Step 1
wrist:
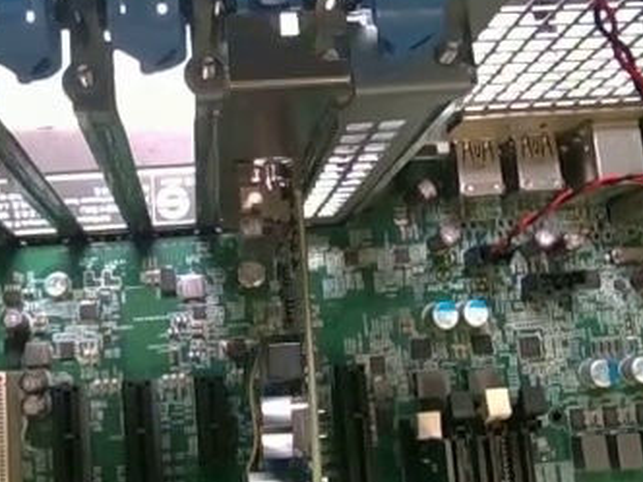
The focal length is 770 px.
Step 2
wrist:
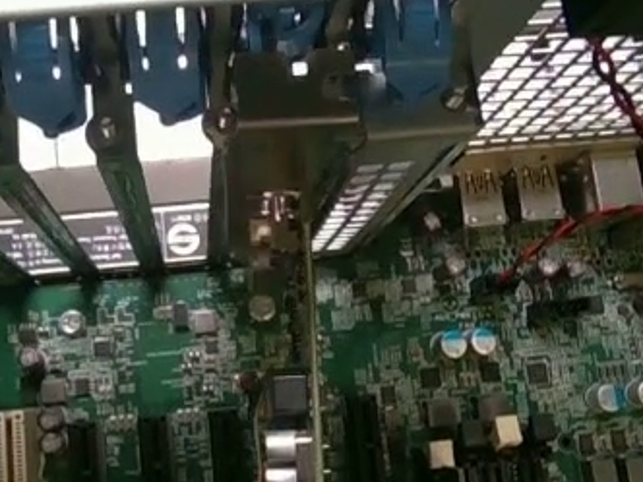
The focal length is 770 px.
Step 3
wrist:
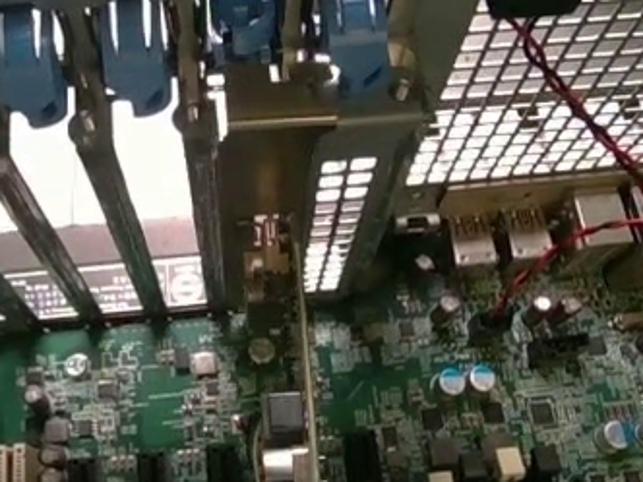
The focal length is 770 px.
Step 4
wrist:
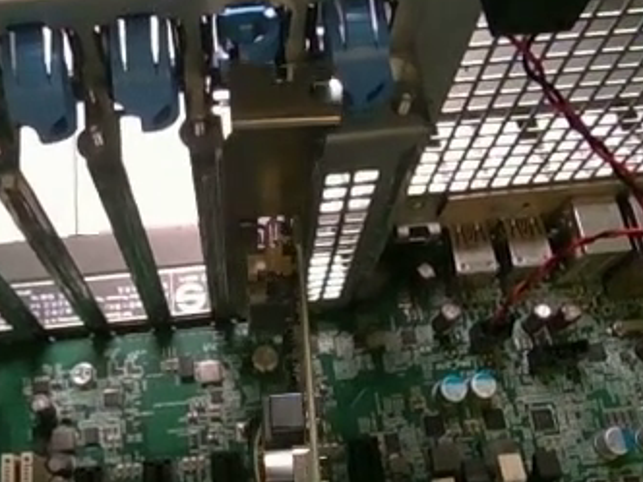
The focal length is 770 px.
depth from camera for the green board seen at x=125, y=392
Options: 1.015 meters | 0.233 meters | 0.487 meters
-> 0.233 meters
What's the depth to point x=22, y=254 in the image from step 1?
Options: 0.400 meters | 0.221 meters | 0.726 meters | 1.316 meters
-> 0.221 meters
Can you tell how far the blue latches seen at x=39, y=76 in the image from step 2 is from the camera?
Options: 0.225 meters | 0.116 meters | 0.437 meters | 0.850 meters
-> 0.116 meters
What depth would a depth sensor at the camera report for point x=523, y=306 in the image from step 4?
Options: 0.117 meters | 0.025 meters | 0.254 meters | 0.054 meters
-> 0.254 meters
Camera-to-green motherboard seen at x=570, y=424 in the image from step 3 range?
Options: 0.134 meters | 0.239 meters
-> 0.239 meters
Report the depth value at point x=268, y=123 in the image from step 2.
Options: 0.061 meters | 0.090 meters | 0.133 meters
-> 0.133 meters
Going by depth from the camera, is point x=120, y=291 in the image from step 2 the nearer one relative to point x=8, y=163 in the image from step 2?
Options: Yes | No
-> No
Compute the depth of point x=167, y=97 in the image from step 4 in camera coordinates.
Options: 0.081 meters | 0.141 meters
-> 0.141 meters
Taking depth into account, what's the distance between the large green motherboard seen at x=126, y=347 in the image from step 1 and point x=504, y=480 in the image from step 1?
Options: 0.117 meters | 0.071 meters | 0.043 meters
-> 0.117 meters
